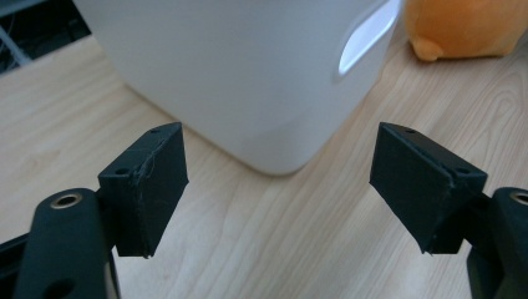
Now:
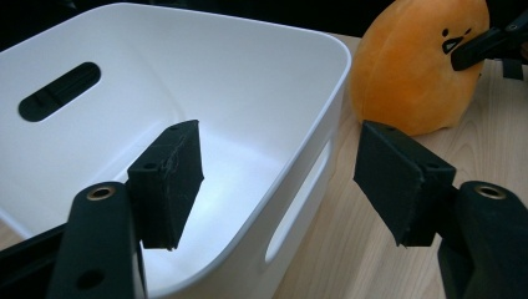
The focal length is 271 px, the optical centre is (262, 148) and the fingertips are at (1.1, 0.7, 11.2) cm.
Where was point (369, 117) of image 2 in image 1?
[422, 30]
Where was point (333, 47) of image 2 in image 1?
out of view
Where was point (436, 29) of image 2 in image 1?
out of view
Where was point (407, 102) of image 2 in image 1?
[468, 8]
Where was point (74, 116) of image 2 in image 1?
out of view
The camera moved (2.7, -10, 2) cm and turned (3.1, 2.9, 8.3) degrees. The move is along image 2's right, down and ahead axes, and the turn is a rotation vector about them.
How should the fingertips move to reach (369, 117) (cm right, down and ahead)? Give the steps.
In image 1: (422, 30)
Lens distortion: small
Corrected for the turn = (422, 30) rotated by (-3.1, -2.9, -8.3) degrees = (384, 30)
Disparity in y = 30 - 117 = -87 px
Pixels from centre = 30 - 148 = -118 px
Depth = (focal length * move down - pixels from centre * move ahead) / disparity = (271 * (-10) - (-118) * 2) / (-87) = (-2710 - (-236)) / (-87) = -2474 / (-87) = 28.4 cm
Right of the camera = (x - centre x) * depth / focal length = (369 - 262) * 28.4 / 271 = 11.2 cm
Down from the camera = (y - centre y) * depth / focal length = (117 - 148) * 28.4 / 271 = -3.2 cm
From the fingertips = (right, down, depth) - fingertips = (11.2, -3.2, 28.4) - (1.1, 0.7, 11.2) = (10.1, -3.9, 17.2) cm
Between the fingers? no
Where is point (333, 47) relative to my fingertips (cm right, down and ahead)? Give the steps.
In image 1: out of view, so can't triangulate
Depth by eye: about 19.5 cm
Right of the camera = (x - centre x) * depth / focal length = (333 - 262) * 19.5 / 271 = 5.1 cm
Down from the camera = (y - centre y) * depth / focal length = (47 - 148) * 19.5 / 271 = -7.3 cm
From the fingertips = (right, down, depth) - fingertips = (5.1, -7.3, 19.5) - (1.1, 0.7, 11.2) = (4.0, -8.0, 8.3) cm
Between the fingers? no
